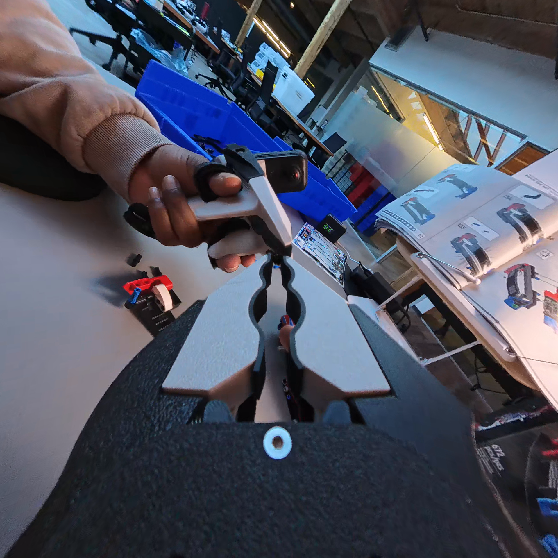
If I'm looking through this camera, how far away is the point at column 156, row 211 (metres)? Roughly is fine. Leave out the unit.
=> 0.19
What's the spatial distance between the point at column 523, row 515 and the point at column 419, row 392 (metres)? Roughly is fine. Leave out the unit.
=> 0.55
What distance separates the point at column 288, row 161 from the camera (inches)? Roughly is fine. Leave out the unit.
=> 10
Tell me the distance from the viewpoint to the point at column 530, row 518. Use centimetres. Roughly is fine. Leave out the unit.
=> 35
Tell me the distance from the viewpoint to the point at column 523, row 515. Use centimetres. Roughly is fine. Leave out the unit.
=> 35
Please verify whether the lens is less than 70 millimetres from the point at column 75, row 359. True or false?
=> false
